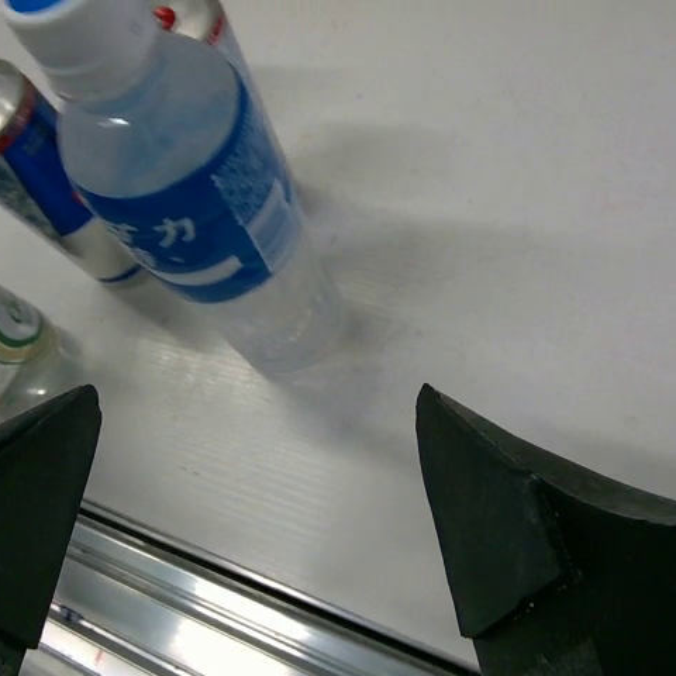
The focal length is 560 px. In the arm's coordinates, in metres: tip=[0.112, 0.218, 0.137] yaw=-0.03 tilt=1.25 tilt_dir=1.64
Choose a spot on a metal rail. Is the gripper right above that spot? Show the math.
Metal rail: pixel (235, 606)
Spot straight below the gripper: (347, 467)
Offset right in the picture ≈ -0.055 m
Offset up in the picture ≈ -0.063 m
Picture right, in the arm's axes = (cos(yaw), sin(yaw)) = (cos(-0.03), sin(-0.03)) = (1.000, -0.030)
Picture up, in the arm's axes = (-sin(yaw), cos(yaw)) = (0.030, 1.000)
Move = offset right × picture right + offset up × picture up = -0.055 × (1.000, -0.030) + (-0.063) × (0.030, 1.000) = (-0.057, -0.061) m
Target = tip + move = (0.112, 0.218) + (-0.057, -0.061) = (0.055, 0.157) m
Distance to move = √((-0.057)² + (-0.061)²) = 0.083 m
Lined up (within 0.02 m)? 0.083 ≥ 0.02, so no
